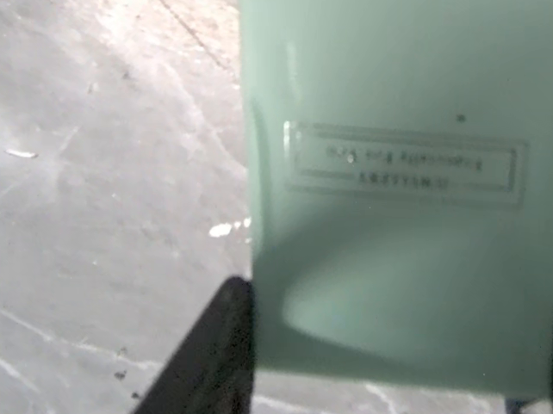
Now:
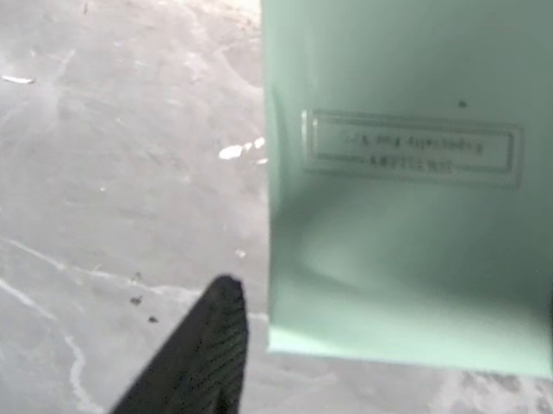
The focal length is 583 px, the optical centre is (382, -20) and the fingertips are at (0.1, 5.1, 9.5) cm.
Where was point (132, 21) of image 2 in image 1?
[133, 102]
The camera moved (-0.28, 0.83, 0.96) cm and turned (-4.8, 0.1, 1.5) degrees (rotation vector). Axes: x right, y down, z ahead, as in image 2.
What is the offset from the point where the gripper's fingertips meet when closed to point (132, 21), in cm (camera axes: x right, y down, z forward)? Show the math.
Same point in image 1: (133, 102)
Lens distortion: small, but non-square pixels can throw off triangulation
Depth by eye: about 12.8 cm
Right of the camera = (x - centre x) * depth / focal length = (132 - 382) * 12.8 / 583 = -5.5 cm
Down from the camera = (y - centre y) * depth / focal length = (21 - (-20)) * 12.8 / 583 = 0.9 cm
Offset = (right, down, depth) - fingertips = (-5.5, 0.9, 12.8) - (0.1, 5.1, 9.5) = (-5.6, -4.2, 3.3) cm
Between the fingers? no
